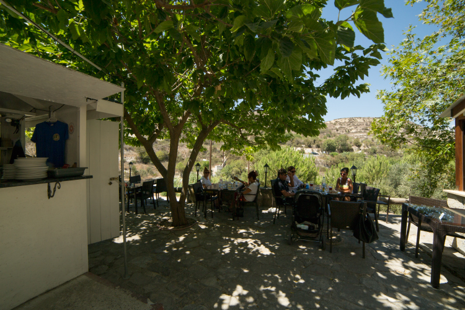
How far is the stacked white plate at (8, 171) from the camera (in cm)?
232.6
